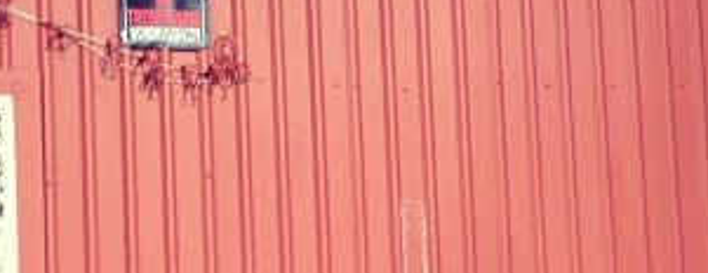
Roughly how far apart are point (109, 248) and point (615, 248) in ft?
7.99

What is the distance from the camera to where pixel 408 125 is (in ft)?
28.5

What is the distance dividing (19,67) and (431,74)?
6.20ft

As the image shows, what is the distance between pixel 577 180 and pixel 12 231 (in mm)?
2670

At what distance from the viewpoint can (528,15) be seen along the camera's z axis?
895cm

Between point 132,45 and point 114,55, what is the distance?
0.49 ft

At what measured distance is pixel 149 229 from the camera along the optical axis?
8.18 metres

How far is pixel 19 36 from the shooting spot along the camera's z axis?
8.10 metres

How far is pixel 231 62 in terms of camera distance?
8.01 metres

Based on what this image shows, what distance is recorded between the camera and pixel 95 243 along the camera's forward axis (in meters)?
8.08

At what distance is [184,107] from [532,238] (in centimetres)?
176

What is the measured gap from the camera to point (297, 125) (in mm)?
8494

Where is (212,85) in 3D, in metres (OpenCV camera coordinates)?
(-0.61, -0.22, 8.18)

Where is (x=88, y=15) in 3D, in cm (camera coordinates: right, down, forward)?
(-114, -52, 818)

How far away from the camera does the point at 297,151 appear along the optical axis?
8.48 m

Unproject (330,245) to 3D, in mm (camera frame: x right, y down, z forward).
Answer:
(-105, 486, 8469)

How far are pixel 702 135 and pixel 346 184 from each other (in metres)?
1.83

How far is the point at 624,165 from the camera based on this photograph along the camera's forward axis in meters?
9.02
